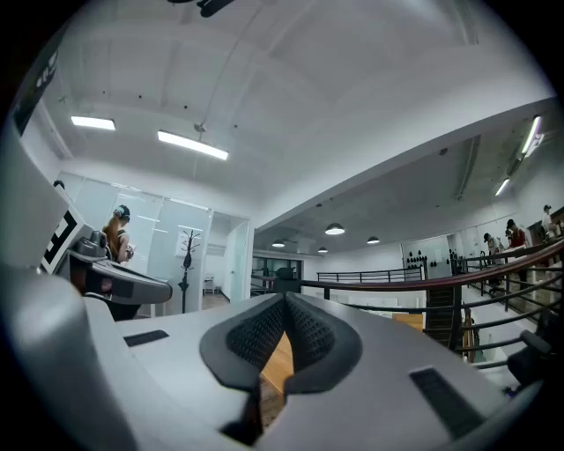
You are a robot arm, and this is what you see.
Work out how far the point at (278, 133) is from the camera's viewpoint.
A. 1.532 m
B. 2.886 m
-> B
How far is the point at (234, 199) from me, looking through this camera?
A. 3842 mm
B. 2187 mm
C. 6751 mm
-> A
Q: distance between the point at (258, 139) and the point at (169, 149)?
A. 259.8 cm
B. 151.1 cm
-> A
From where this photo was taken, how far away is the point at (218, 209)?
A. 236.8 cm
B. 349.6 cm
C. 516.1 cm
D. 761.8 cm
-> B
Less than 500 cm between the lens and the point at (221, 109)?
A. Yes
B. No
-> A
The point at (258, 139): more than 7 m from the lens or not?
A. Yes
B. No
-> B
